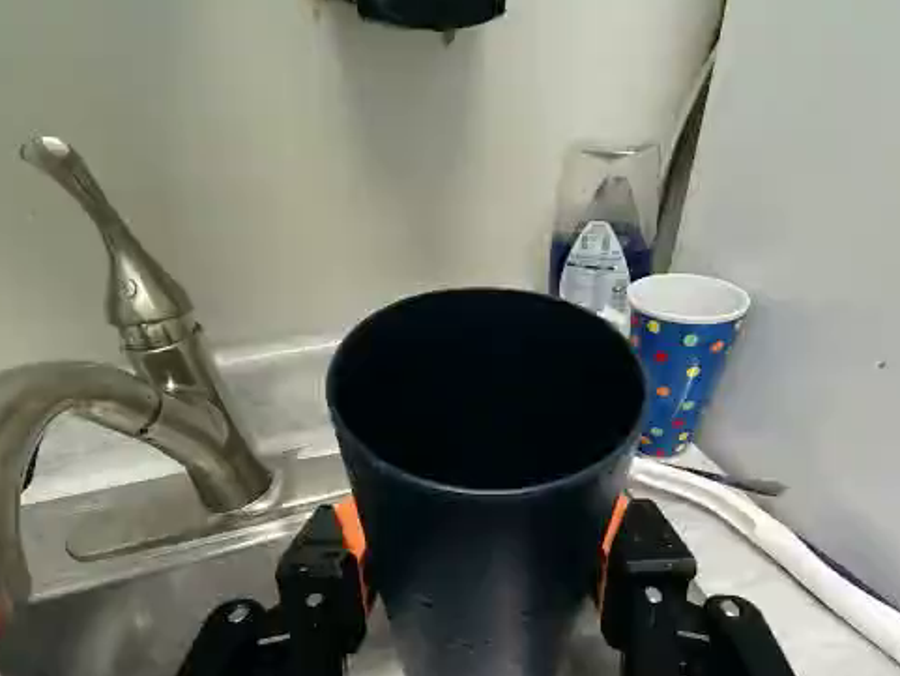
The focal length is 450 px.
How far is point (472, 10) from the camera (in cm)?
24.8
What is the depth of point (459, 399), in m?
0.159
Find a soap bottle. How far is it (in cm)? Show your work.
Location: (595, 263)
Edges: (554, 226), (653, 239)
Apparent size = sqrt((653 - 554)**2 + (239 - 226)**2) = 100 px
Actual size ~ 8.5 cm
Depth = focal length * actual size / apparent size = 450 * 8.5 / 100 = 38.2 cm
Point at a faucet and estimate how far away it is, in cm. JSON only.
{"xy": [107, 403], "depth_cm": 21.0}
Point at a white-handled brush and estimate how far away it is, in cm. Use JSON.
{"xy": [801, 562], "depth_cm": 29.5}
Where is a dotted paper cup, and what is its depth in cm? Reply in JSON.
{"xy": [683, 360], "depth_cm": 33.4}
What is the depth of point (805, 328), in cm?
30.1
